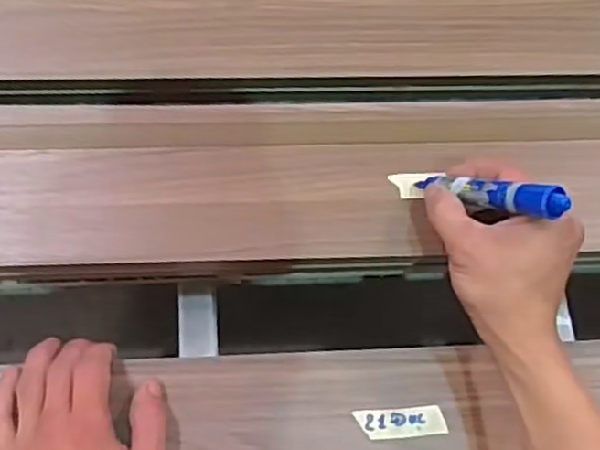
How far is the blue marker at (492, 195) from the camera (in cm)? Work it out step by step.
Edges: (416, 188), (571, 201)
Real size across the line of sight ≈ 10.3 cm
Size in pixels = √((571 - 416)² + (201 - 188)²) = 156 px
Focal length ≈ 710 px
Depth = focal length · real size / size in pixels = 710 · 10.3 / 156 = 46.9 cm
